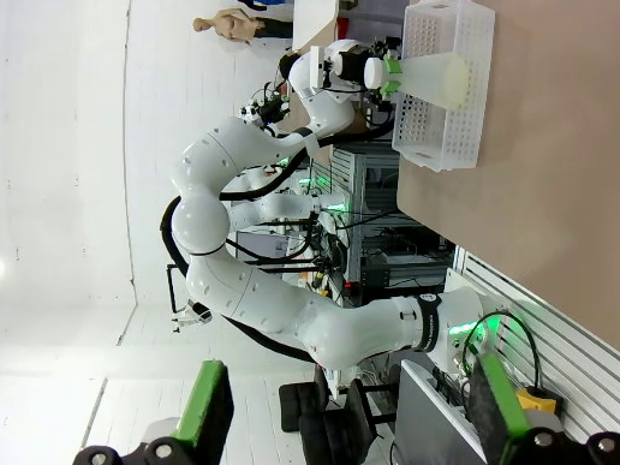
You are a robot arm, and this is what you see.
<question>Depth-wise, point column 234, row 71 or point column 518, row 421: which comes first? Reply in plain English.</question>
<answer>Point column 518, row 421, it seems.</answer>
<question>Camera-to-point column 248, row 407 range? Reply in plain English.</question>
<answer>Roughly 3.39 meters.</answer>
<question>Tell me the distance from the viewpoint to point column 103, row 309. Reply in plain English.</question>
<answer>It's roughly 4.80 meters from the lens.</answer>
<question>how far is it point column 518, row 421 to point column 218, row 82
Reply in plain English.</question>
<answer>4.82 meters or so.</answer>
<question>Now determine: point column 218, row 82 or point column 476, row 282, which is farther from the camera? Reply in plain English.</question>
<answer>Point column 218, row 82 sits farther back.</answer>
<question>Guess how far point column 560, row 16 is from the lens. Reply in plain English.</question>
<answer>It's about 0.45 meters away.</answer>
